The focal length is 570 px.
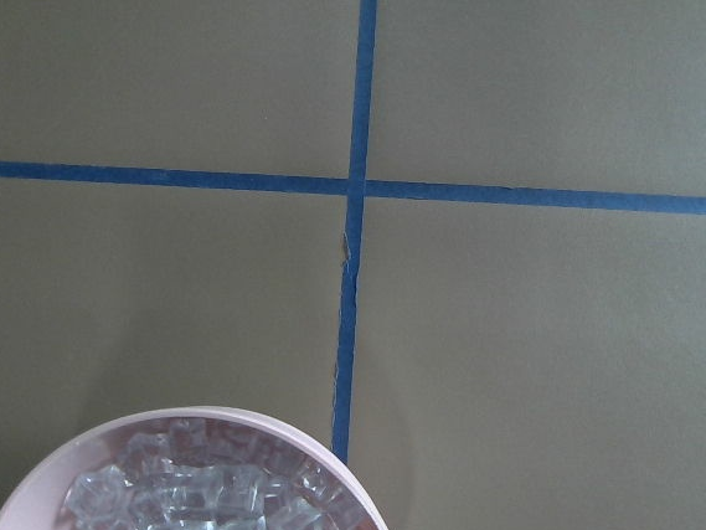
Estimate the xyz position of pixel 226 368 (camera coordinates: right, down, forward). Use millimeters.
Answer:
(-78, 63, 352)

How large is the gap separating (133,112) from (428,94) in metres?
0.183

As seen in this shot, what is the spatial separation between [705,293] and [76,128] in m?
0.396

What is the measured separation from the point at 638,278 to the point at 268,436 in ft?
0.763

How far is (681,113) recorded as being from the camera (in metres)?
0.342

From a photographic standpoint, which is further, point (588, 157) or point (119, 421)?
point (588, 157)

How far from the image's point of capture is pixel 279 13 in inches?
13.88

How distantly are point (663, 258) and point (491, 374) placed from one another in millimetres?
122

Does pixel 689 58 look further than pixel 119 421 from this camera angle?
Yes

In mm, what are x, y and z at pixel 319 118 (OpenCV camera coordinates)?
(-21, -90, 351)

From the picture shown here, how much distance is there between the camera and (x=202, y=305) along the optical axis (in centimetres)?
35.4

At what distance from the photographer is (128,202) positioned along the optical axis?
35.6cm

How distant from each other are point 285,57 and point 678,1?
9.34 inches

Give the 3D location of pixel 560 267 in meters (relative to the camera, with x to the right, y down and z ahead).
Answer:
(0.124, 0.001, 0.344)

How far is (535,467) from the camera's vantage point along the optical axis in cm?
34.4

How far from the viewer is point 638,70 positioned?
0.343 meters

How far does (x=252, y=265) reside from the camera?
35.2 centimetres

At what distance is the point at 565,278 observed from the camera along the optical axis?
1.129 feet

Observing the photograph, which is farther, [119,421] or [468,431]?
[468,431]

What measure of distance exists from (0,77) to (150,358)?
20.1 centimetres

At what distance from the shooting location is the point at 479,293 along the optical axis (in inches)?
13.63
